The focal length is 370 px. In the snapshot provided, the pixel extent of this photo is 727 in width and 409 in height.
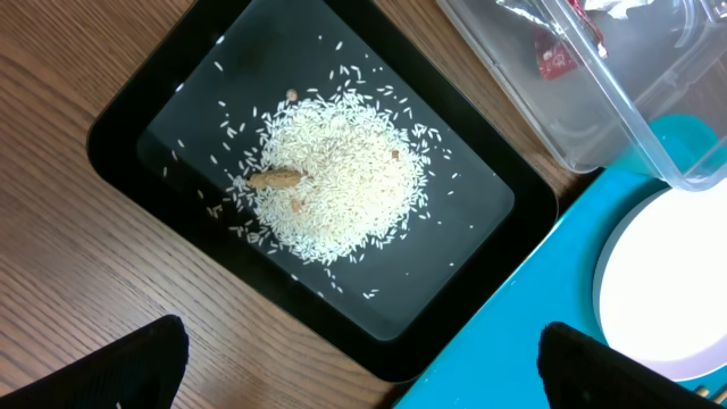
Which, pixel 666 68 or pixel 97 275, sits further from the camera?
pixel 666 68

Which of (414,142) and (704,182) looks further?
(414,142)

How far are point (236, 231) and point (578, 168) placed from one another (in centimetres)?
27.0

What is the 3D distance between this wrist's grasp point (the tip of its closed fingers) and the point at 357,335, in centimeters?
21.2

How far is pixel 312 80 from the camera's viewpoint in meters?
0.26

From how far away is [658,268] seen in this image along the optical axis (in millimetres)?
325

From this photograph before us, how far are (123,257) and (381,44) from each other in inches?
9.34

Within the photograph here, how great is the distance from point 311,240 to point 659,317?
32.5cm

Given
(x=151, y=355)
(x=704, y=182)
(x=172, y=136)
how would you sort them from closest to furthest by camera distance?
(x=151, y=355), (x=704, y=182), (x=172, y=136)

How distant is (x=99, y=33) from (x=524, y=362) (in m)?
0.41

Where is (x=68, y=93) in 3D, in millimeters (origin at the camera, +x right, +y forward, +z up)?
(-194, 240, 73)

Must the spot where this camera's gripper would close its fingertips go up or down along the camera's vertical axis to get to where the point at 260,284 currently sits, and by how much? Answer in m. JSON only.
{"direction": "down", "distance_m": 0.020}

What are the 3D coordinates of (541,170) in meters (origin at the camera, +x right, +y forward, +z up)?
(0.145, 0.301, 0.028)

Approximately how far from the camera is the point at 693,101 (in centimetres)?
30.1

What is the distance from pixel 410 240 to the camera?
0.29 meters

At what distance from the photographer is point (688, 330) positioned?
34.3 cm

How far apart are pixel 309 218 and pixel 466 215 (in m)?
0.12

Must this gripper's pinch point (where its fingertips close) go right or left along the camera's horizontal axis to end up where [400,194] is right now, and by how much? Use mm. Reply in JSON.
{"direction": "right", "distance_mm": 28}

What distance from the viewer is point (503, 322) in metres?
0.32

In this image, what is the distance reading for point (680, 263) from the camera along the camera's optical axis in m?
0.33

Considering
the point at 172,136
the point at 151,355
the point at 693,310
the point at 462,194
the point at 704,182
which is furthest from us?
the point at 693,310

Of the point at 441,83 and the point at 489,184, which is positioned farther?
the point at 489,184

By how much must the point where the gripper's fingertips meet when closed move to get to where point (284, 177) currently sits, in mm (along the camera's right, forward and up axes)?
(-55, 167, 53)

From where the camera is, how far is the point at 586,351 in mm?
77

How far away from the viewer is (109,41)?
23.7 centimetres

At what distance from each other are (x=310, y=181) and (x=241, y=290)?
3.95 inches

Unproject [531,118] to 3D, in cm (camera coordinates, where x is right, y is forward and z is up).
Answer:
(12.8, 28.2, 6.7)
